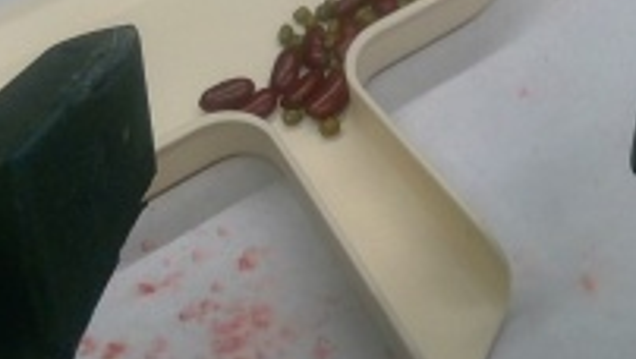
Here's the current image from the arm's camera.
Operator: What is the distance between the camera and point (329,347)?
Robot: Close to 15.3cm.
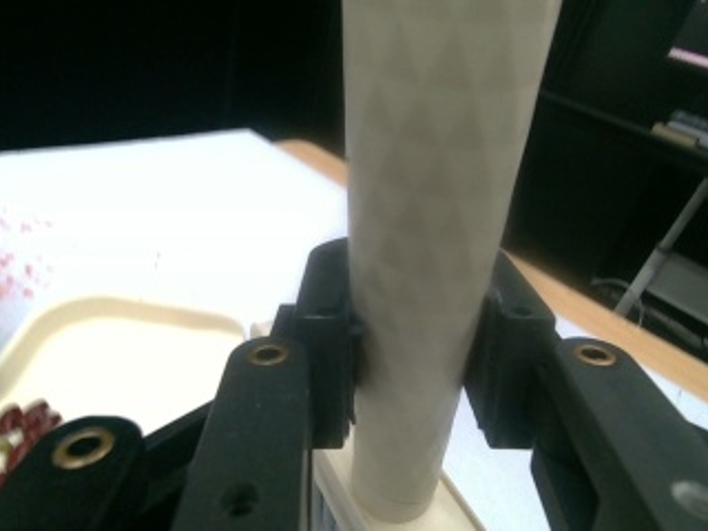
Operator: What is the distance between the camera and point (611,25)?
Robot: Close to 156.4cm.
